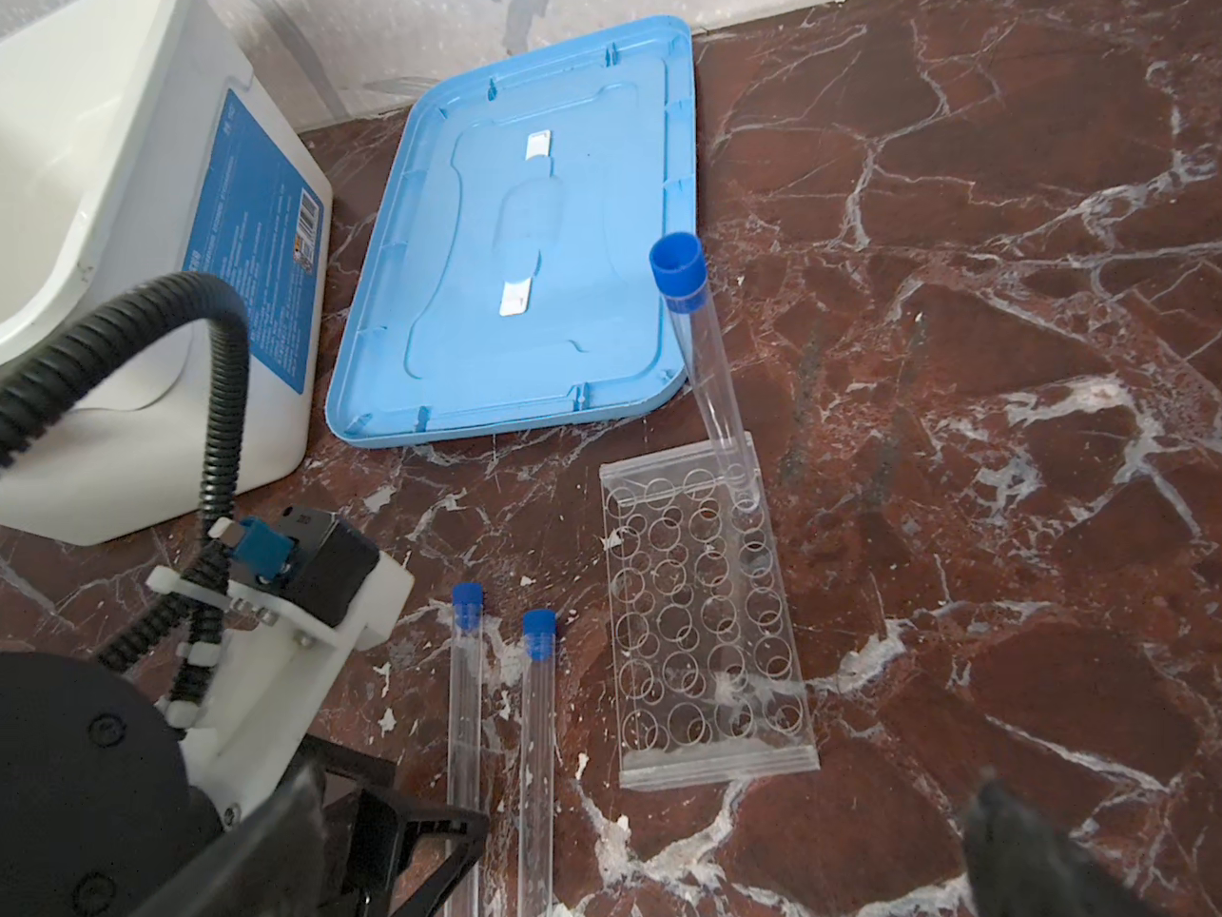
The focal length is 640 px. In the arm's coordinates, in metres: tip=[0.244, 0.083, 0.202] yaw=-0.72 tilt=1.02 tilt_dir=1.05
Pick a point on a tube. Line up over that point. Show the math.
Tube: pixel (464, 634)
Going straight down, the gripper lands at: (781, 828)
Offset right in the picture ≈ -0.154 m
Offset up in the picture ≈ 0.084 m
Picture right, in the arm's axes = (cos(yaw), sin(yaw)) = (cos(-0.72), sin(-0.72)) = (0.752, -0.659)
Picture up, in the arm's axes = (-sin(yaw), cos(yaw)) = (0.659, 0.752)
Move = offset right * picture right + offset up * picture up = -0.154 * (0.752, -0.659) + 0.084 * (0.659, 0.752) = (-0.060, 0.165) m
Goal = tip + move = (0.244, 0.083) + (-0.060, 0.165) = (0.184, 0.248) m
Distance to move = sqrt((-0.060)^2 + 0.165^2) = 0.176 m
Lined up to begin with (within 0.02 m)? 0.176 >= 0.02, so no
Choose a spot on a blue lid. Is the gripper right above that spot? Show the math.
Blue lid: pixel (509, 325)
Going straight down, the gripper lands at: (781, 828)
Offset right in the picture ≈ -0.142 m
Offset up in the picture ≈ 0.268 m
Picture right, in the arm's axes = (cos(yaw), sin(yaw)) = (cos(-0.72), sin(-0.72)) = (0.752, -0.659)
Picture up, in the arm's axes = (-sin(yaw), cos(yaw)) = (0.659, 0.752)
Move = offset right * picture right + offset up * picture up = -0.142 * (0.752, -0.659) + 0.268 * (0.659, 0.752) = (0.070, 0.295) m
Goal = tip + move = (0.244, 0.083) + (0.070, 0.295) = (0.314, 0.378) m
Distance to move = sqrt(0.070^2 + 0.295^2) = 0.303 m
Lined up (within 0.02 m)? 0.303 >= 0.02, so no
